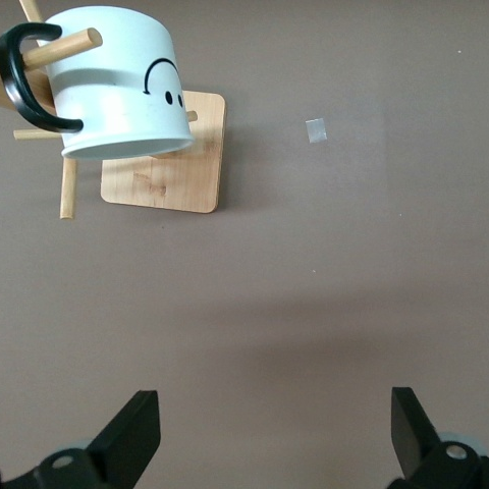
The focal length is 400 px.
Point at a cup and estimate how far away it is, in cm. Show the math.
Location: (117, 92)
Edge pixels: (13, 103), (177, 68)
Span in pixels = √((177 − 13)² + (103 − 68)²) = 168 px
Actual span ≈ 10.8 cm
Depth = focal length × actual span ÷ span in pixels = 400 × 10.8 ÷ 168 = 25.7 cm
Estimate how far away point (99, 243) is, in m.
0.56
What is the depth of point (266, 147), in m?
0.54
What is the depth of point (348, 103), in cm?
53.2
